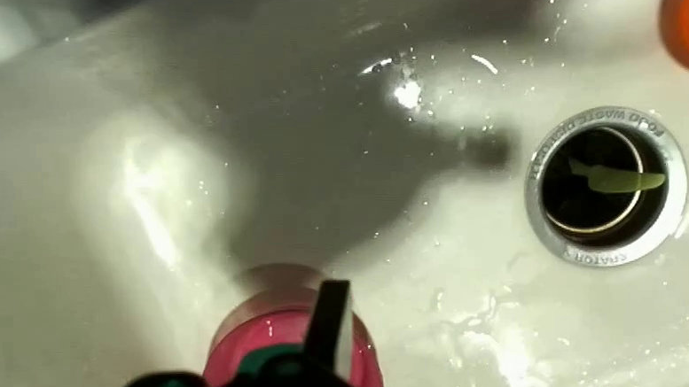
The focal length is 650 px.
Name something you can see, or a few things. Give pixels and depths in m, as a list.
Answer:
- small yellow-green knife (617, 179): 0.442 m
- round metal drain (544, 228): 0.450 m

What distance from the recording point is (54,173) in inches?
17.27

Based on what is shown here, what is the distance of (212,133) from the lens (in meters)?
0.447

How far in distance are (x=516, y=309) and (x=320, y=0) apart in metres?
0.251

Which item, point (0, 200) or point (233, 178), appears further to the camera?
point (233, 178)

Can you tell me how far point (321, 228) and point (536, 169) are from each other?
0.155m

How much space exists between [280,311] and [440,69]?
0.197 m

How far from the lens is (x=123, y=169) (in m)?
0.450

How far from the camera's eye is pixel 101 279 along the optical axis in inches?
17.15

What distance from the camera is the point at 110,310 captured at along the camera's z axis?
16.94 inches

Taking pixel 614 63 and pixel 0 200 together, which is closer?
pixel 0 200

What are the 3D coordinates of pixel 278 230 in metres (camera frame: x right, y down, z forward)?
(-0.045, 0.026, 0.457)

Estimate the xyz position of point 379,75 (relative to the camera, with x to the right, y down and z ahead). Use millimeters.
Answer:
(23, -77, 435)

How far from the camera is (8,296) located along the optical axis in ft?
1.199

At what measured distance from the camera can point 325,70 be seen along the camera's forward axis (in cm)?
43.6

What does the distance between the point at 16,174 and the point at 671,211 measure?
426 mm

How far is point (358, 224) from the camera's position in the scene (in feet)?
1.491
